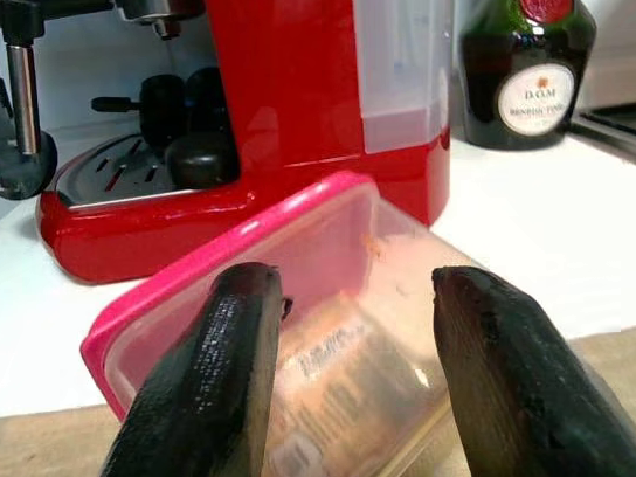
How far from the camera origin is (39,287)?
0.27 meters

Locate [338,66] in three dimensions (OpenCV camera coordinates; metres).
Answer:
(0.010, -0.084, 0.229)

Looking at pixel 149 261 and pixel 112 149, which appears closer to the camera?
pixel 149 261

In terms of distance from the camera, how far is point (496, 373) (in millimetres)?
67

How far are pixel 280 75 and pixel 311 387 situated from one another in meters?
0.15

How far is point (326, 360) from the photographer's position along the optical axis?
15.7 centimetres

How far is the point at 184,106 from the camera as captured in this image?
0.41 metres

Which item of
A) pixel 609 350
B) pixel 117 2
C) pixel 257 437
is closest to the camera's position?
pixel 257 437

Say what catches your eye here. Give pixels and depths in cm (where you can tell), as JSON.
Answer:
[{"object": "dark green bottle", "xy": [527, 57], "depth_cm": 35.0}, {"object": "clear plastic container", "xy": [333, 344]}, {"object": "loose black plug", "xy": [1, 164], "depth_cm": 27.6}]

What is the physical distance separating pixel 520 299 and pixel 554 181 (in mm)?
286

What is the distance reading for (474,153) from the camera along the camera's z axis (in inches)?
15.51

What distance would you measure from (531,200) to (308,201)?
8.66 inches

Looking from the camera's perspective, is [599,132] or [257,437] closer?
[257,437]

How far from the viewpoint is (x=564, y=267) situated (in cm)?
22.9

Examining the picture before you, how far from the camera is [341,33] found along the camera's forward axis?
22.2cm

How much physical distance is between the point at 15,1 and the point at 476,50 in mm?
309

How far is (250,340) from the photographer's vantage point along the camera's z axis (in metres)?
0.07

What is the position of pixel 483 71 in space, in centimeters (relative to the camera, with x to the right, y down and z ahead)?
(13.1, -13.2, 37.1)
